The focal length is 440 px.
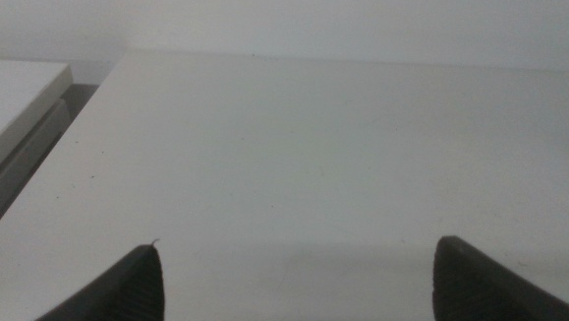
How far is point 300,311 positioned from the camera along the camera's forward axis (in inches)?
11.08

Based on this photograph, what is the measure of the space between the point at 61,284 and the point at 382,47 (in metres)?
0.49

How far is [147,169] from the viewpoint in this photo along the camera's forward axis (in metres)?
0.40

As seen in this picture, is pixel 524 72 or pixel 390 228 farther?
pixel 524 72

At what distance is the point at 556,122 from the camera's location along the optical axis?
0.50m

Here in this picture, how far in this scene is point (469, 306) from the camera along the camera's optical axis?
0.321 ft

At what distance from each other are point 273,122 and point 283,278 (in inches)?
8.32

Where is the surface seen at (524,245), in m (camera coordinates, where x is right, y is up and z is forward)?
(0.183, -0.065, 0.339)

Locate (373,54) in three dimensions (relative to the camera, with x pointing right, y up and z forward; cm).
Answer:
(12.5, 14.8, 62.3)

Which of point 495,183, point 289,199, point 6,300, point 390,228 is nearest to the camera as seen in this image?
point 6,300

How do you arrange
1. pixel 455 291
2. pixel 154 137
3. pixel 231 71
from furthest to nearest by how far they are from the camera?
1. pixel 231 71
2. pixel 154 137
3. pixel 455 291

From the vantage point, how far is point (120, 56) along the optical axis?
24.69 inches

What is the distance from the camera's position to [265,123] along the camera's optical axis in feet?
1.55

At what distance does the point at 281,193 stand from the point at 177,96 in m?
0.21

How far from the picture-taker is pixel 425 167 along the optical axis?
16.47 inches

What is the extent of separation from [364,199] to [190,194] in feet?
0.48

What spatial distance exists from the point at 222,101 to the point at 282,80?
94 millimetres

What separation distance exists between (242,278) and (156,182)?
12.9 cm

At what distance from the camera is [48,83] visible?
51.1 centimetres

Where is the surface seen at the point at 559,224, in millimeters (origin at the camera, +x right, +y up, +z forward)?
(223, -52, 360)

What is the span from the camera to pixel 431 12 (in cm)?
58.9

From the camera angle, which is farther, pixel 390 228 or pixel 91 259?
pixel 390 228
